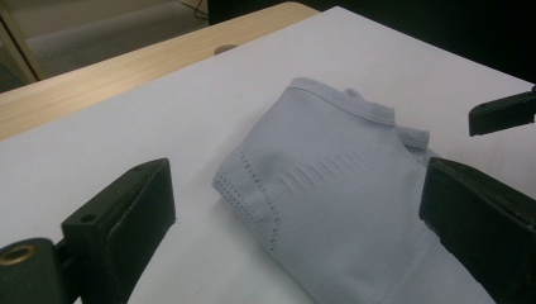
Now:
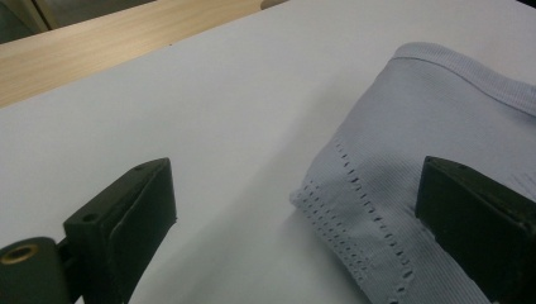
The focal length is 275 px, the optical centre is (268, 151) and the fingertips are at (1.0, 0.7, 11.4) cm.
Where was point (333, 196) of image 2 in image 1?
[235, 177]
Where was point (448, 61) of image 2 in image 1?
[314, 88]
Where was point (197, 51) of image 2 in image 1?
[159, 90]
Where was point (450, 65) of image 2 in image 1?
[316, 91]
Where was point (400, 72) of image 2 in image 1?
[286, 97]
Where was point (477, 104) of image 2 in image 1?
[330, 114]
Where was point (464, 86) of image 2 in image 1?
[323, 104]
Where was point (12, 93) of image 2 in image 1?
[13, 128]
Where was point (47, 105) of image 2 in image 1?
[42, 134]
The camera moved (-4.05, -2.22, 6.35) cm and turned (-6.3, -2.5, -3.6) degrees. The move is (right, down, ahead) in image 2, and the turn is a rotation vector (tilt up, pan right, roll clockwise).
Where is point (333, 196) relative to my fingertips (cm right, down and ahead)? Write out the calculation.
Same point in image 1: (235, 177)
Lens distortion: small
Without the rotation = (235, 177) rotated by (6.3, 2.5, 3.6) degrees = (247, 145)
Parallax in x = 247 - 333 = -86 px
Pixels from centre = 247 - 268 = -21 px
Depth = (focal length · move right - pixels from centre · move ahead) / parallax = (275 · (-4.05) - (-21) · 6.35) / (-86) = (-1113.75 - (-133.35)) / (-86) = -980.4 / (-86) = 11.4 cm
Right of the camera = (x - centre x) · depth / focal length = (333 - 268) · 11.4 / 275 = 2.7 cm
Down from the camera = (y - centre y) · depth / focal length = (196 - 151) · 11.4 / 275 = 1.9 cm
Offset = (right, down, depth) - fingertips = (2.7, 1.9, 11.4) - (1.0, 0.7, 11.4) = (1.7, 1.2, 0.0) cm
Between the fingers? maybe
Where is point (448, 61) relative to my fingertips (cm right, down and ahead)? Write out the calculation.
Same point in image 1: (314, 88)
Lens distortion: small
Without the rotation = (314, 88) rotated by (6.3, 2.5, 3.6) degrees = (333, 58)
Parallax in x = 333 - 448 = -115 px
Pixels from centre = 333 - 268 = 65 px
Depth = (focal length · move right - pixels from centre · move ahead) / parallax = (275 · (-4.05) - 65 · 6.35) / (-115) = (-1113.75 - 412.75) / (-115) = -1526.5 / (-115) = 13.3 cm
Right of the camera = (x - centre x) · depth / focal length = (448 - 268) · 13.3 / 275 = 8.7 cm
Down from the camera = (y - centre y) · depth / focal length = (61 - 151) · 13.3 / 275 = -4.4 cm
Offset = (right, down, depth) - fingertips = (8.7, -4.4, 13.3) - (1.0, 0.7, 11.4) = (7.7, -5.1, 1.9) cm
Between the fingers? no
